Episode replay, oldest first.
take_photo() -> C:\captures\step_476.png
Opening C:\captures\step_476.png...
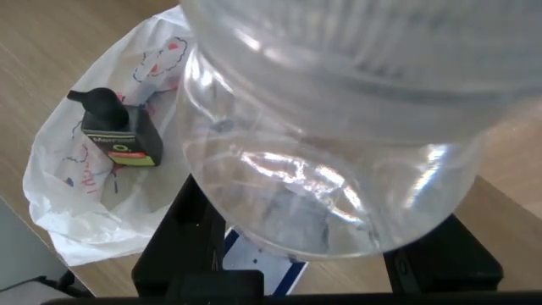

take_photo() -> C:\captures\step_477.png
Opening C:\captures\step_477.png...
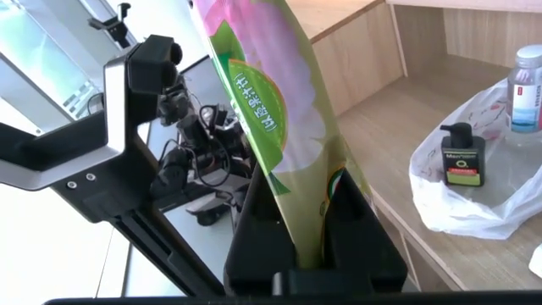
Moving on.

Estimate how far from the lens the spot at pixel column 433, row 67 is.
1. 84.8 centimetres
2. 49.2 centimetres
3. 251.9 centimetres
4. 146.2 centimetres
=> 1.
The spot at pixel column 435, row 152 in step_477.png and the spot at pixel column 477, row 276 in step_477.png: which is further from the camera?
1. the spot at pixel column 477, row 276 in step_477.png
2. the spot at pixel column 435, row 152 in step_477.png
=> 2.
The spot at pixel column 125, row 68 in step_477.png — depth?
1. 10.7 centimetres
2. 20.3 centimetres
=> 2.
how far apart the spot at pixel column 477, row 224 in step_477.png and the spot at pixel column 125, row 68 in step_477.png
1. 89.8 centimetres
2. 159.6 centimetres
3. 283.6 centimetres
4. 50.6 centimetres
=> 4.
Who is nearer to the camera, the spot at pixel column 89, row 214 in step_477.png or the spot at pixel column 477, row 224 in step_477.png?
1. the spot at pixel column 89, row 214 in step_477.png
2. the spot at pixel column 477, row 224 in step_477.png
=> 1.
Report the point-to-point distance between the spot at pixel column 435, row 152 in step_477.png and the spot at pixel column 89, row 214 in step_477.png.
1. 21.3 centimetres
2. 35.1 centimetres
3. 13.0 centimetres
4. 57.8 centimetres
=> 4.
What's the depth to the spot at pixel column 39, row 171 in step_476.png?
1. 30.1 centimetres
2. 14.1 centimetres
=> 1.
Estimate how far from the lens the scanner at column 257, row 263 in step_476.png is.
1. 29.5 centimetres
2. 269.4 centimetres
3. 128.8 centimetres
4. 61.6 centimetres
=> 1.
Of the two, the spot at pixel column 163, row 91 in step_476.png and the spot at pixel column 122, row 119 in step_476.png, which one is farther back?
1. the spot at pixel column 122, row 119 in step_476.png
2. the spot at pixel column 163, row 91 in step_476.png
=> 2.
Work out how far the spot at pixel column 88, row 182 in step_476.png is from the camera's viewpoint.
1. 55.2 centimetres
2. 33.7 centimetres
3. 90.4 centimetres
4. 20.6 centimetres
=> 2.
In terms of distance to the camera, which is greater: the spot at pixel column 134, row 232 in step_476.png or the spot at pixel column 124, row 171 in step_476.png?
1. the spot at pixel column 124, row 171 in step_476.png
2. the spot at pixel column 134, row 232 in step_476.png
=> 1.
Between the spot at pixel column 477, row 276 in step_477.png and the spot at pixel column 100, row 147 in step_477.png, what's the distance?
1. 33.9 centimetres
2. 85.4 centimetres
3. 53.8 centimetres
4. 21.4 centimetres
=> 3.
